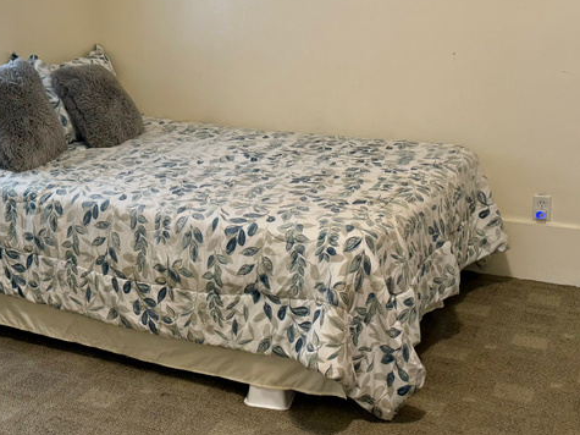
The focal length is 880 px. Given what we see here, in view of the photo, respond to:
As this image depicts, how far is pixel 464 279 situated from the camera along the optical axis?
374 cm

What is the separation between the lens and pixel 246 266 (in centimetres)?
259

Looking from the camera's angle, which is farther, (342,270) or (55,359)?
(55,359)

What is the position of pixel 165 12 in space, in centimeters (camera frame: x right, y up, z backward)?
(-59, 97, -411)

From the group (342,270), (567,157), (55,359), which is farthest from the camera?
(567,157)

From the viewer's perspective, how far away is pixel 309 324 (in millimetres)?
2529

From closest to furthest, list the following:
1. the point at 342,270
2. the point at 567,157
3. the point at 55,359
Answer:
the point at 342,270 → the point at 55,359 → the point at 567,157

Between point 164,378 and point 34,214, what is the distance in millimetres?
689

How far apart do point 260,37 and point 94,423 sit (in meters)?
2.04

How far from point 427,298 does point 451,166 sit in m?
0.60

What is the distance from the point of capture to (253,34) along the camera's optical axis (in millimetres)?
3969

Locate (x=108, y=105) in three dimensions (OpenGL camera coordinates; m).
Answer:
(-0.75, 0.46, -3.59)

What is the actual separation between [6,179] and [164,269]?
28.5 inches

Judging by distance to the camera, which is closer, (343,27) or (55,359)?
(55,359)

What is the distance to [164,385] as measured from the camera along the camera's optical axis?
2.80m

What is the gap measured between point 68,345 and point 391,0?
6.27 ft

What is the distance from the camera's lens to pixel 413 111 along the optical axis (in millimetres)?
3783

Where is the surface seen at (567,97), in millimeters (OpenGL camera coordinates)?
(1065, 470, -3559)

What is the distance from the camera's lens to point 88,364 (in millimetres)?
2931

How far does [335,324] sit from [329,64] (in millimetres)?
1720

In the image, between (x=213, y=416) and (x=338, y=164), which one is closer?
(x=213, y=416)

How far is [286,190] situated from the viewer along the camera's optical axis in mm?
2946

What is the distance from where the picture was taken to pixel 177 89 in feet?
13.7
